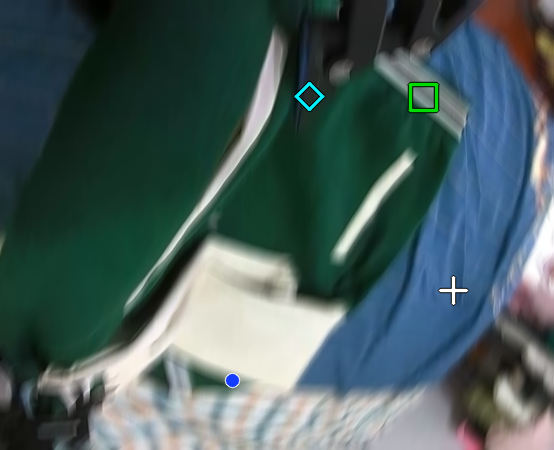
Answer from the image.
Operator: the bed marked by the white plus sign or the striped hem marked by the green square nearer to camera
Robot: The striped hem
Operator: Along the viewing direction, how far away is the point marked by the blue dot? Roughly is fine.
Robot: 405 mm
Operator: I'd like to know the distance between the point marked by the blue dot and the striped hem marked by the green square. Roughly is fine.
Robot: 512 mm
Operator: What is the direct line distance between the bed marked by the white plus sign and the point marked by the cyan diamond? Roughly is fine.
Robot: 539 mm
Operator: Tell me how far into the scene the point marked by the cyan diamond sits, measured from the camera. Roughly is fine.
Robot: 81 mm
